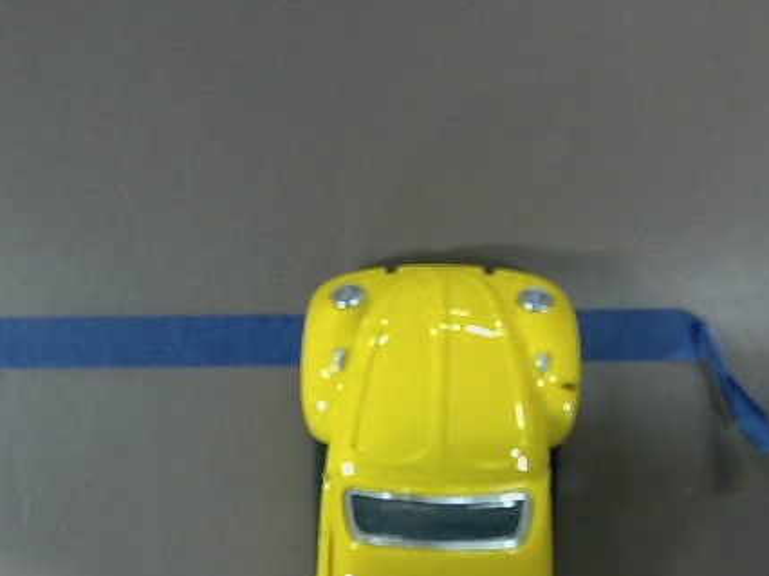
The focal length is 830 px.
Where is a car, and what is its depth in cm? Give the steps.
Pixel: (439, 529)
Endpoints: (320, 538), (551, 538)
Apparent size = 551 − 320 = 231 px
Physical size ≈ 3.8 cm
Depth = focal length × physical size ÷ apparent size = 830 × 3.8 ÷ 231 = 13.7 cm
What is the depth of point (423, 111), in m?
0.152
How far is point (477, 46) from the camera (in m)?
0.150
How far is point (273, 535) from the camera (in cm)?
17.1
